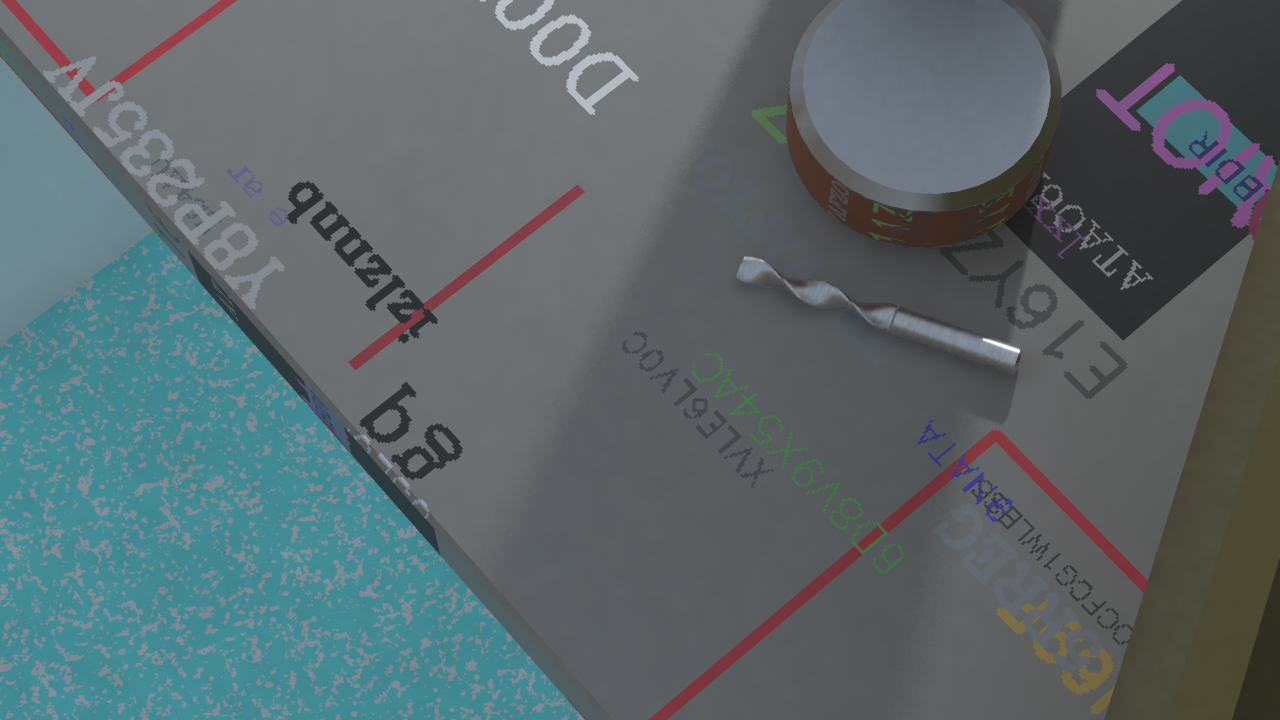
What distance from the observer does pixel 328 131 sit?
0.904 meters

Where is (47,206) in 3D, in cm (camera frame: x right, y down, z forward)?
(-34.7, -9.0, 163.9)

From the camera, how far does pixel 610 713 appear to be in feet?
2.719

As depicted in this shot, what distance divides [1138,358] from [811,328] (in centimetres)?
10.2

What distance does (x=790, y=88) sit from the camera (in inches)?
34.39

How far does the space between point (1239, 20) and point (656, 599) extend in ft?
0.904

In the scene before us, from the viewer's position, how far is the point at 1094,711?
2.716 feet

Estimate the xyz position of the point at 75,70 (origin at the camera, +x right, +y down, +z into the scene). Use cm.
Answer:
(-18.4, -9.5, 91.3)

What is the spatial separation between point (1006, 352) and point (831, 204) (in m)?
0.072

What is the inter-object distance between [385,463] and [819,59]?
0.184 metres

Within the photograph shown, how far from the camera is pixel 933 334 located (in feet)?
2.840

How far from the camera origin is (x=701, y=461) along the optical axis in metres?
0.859

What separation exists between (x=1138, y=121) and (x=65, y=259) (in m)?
0.949

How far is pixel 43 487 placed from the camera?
5.541 ft

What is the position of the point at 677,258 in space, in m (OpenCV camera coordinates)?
(0.012, -0.032, 0.886)

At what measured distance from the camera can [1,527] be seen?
1679 mm

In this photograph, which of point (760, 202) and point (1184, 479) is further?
point (760, 202)

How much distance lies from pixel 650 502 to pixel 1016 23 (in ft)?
0.622

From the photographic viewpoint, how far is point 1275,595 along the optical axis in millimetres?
838
